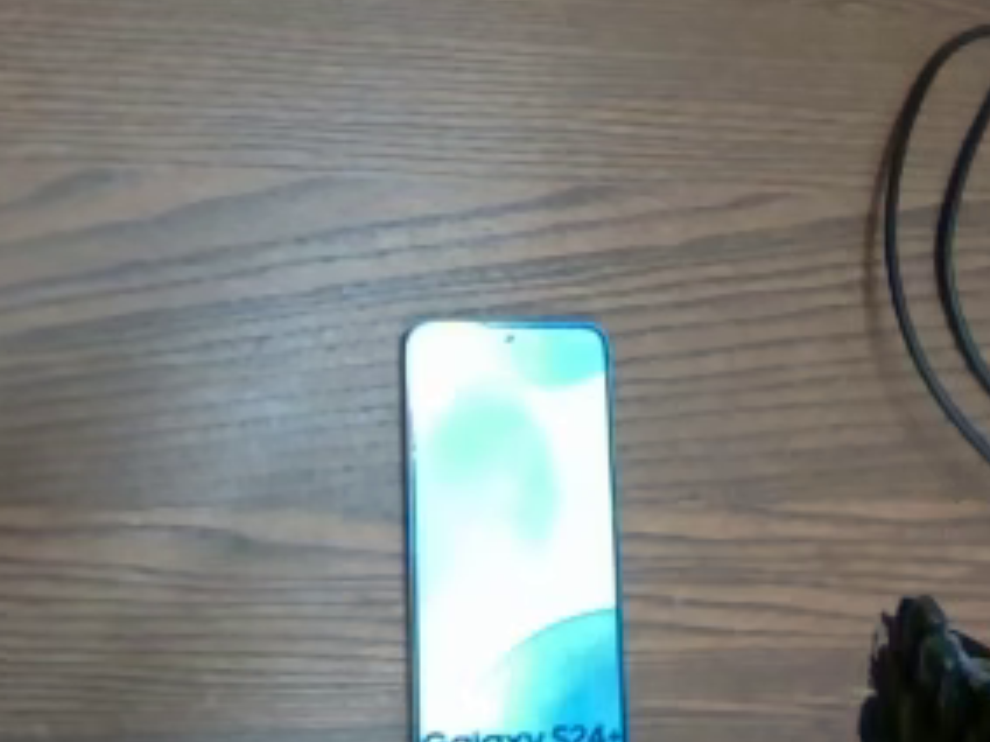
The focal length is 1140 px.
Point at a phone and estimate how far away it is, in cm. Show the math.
Position in the image: (508, 379)
Edge pixels: (411, 554), (617, 548)
Apparent size = sqrt((617 - 411)^2 + (554 - 548)^2) = 206 px
Real size ≈ 7.4 cm
Distance from the camera = focal length * real size / apparent size = 1140 * 7.4 / 206 = 41.0 cm
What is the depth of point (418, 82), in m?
0.43
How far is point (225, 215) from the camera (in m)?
0.41
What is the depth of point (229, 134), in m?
0.42
